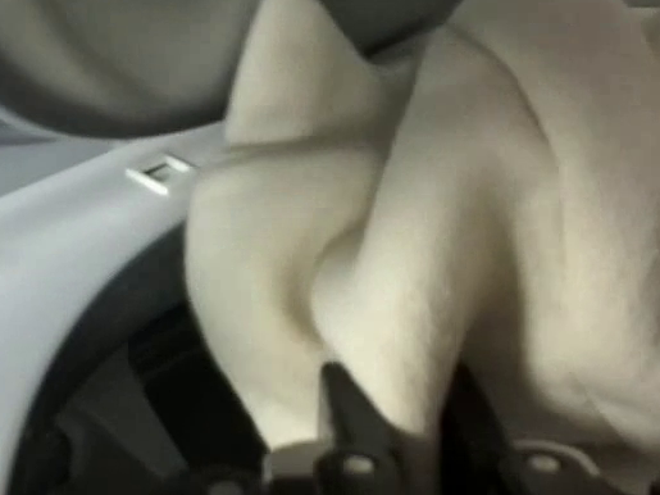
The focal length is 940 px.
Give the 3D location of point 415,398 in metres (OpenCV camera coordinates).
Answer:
(0.013, 0.023, 0.147)

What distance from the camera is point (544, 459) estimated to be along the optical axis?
13.2 centimetres

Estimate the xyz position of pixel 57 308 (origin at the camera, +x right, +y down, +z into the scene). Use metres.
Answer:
(-0.074, 0.016, 0.248)

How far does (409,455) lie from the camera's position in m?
0.144

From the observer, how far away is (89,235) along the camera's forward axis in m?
0.277

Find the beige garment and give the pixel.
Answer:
(545, 191)

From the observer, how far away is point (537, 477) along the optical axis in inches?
4.97

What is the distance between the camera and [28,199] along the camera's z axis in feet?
0.907

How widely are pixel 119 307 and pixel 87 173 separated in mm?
55

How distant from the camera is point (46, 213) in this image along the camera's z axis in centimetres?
27.6

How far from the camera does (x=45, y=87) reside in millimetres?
148

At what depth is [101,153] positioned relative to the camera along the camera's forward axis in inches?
12.00
